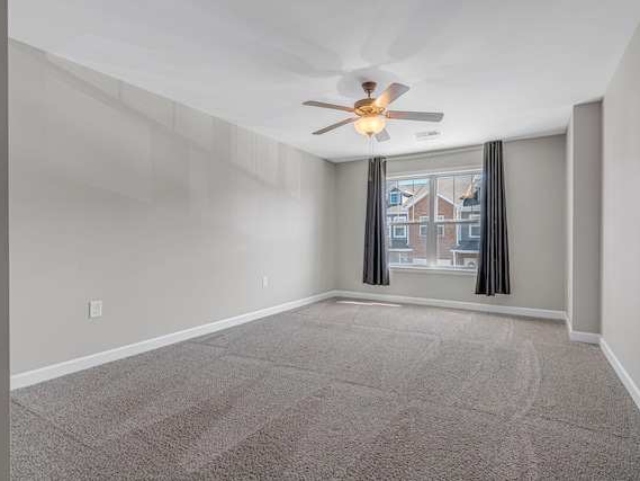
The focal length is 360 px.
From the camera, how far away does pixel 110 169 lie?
119 inches

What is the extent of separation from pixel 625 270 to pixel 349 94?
99.7 inches

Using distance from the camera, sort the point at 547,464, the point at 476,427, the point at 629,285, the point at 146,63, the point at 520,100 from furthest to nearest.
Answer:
the point at 520,100
the point at 146,63
the point at 629,285
the point at 476,427
the point at 547,464

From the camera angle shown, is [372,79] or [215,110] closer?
[372,79]

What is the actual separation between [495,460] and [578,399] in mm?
1022

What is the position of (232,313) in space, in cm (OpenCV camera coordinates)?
(-99, 83, 413)

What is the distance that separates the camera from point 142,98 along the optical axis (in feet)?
10.6

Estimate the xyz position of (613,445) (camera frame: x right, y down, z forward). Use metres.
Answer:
(1.45, 1.01, 1.70)

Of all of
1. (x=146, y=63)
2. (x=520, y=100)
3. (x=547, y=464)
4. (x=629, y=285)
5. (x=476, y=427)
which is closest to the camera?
(x=547, y=464)

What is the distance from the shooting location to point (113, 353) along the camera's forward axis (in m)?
3.01

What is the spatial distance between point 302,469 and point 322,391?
811 millimetres

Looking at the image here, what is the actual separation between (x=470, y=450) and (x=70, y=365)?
279cm

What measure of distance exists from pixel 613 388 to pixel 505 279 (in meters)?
2.35

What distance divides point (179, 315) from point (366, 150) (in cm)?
335

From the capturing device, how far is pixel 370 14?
2.09 meters

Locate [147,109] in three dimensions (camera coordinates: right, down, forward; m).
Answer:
(-1.53, -1.17, 3.28)

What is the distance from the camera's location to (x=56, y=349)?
2.69m

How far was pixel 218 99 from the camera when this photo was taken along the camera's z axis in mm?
3404

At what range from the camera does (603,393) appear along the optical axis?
2269 millimetres

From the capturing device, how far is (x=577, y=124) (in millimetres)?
3385

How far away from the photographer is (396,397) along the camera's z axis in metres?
2.28

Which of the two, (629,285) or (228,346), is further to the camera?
(228,346)

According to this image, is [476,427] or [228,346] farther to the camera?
[228,346]
